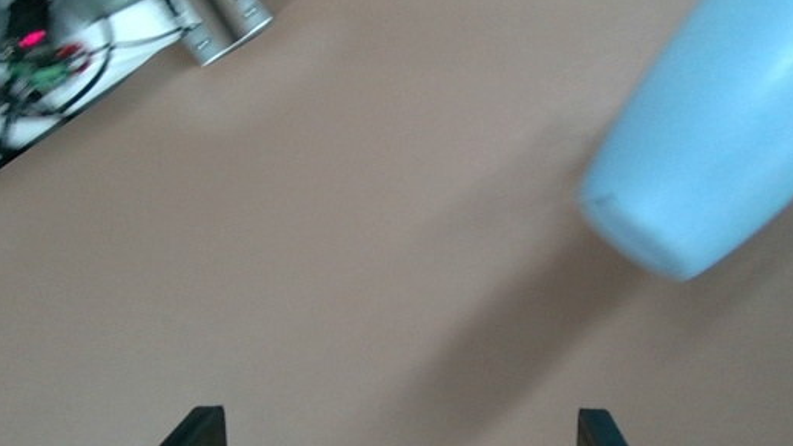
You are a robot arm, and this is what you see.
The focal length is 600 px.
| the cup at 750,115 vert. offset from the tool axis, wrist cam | 9.3 centimetres up |
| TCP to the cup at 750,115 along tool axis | 3.4 centimetres |
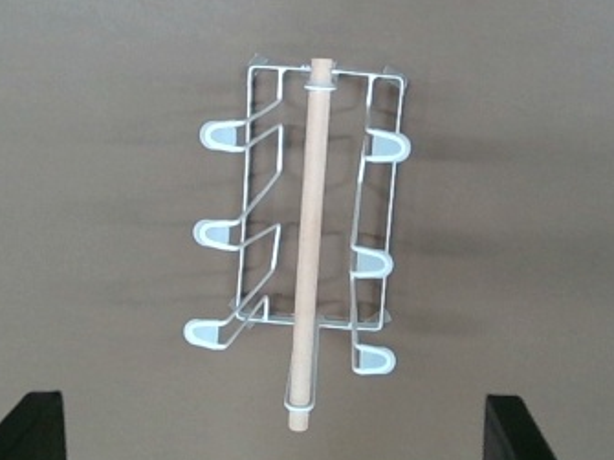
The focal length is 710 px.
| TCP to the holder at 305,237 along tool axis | 29.2 centimetres |
